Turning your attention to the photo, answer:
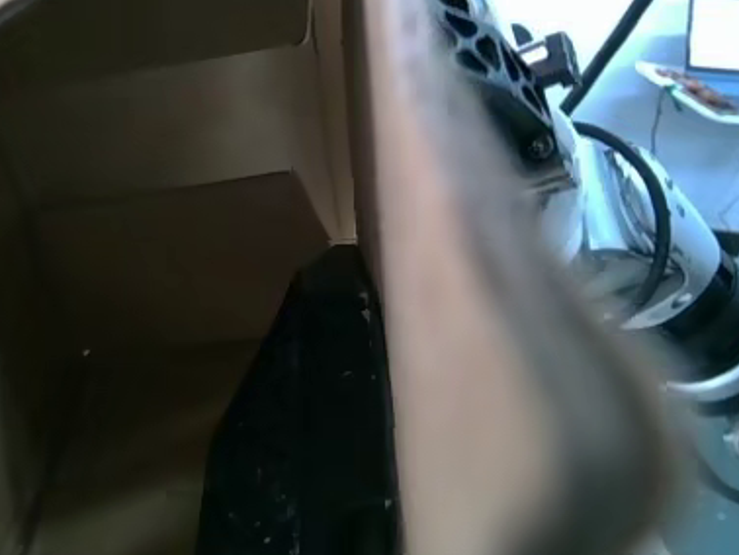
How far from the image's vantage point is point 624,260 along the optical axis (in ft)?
0.992

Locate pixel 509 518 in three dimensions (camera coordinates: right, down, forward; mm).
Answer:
(7, 13, 44)

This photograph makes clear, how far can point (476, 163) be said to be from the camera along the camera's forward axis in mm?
56

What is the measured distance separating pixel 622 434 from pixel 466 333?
0.49 inches

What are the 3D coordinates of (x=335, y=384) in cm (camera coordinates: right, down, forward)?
(-0.3, 0.9, 6.9)

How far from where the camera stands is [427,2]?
64mm

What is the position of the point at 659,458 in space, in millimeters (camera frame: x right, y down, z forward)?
(15, 9, 42)

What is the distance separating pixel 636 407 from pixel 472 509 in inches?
0.47

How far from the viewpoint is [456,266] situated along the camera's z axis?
53 millimetres

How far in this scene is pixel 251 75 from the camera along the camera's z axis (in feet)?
0.425

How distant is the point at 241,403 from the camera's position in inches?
2.80

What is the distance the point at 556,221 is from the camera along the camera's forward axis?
0.751 ft

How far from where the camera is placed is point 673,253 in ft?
1.045

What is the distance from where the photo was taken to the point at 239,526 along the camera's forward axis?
62 mm
